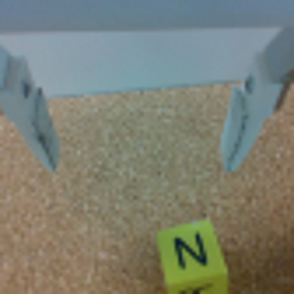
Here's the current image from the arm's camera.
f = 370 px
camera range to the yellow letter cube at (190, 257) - 20.8 cm
